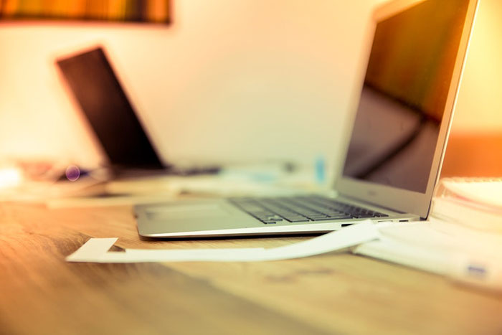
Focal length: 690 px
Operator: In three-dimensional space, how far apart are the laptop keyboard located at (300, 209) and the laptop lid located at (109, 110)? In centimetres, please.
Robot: approximately 44.4 cm
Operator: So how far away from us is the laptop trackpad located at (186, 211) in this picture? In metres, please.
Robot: approximately 0.659 m
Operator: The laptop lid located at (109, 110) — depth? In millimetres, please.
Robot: approximately 970 mm
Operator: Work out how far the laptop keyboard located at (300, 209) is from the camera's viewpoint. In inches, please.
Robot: approximately 24.4 in
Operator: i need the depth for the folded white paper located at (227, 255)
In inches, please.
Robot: approximately 19.7 in
